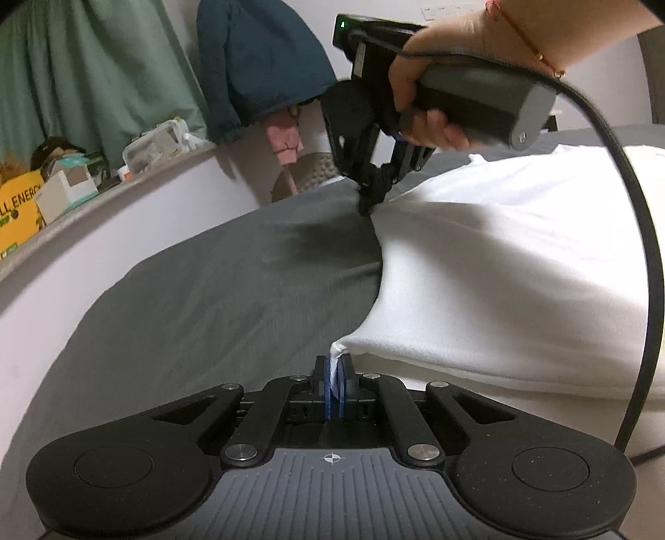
Euclidean the surface at x=387, y=482–the grey bed located at x=208, y=299 = 27.3 centimetres
depth to the grey bed located at x=208, y=299 = 28.9 centimetres
depth reading for the surface at x=395, y=395 = 9.0 centimetres
the surface at x=309, y=314 distance from viewpoint = 22.3 centimetres
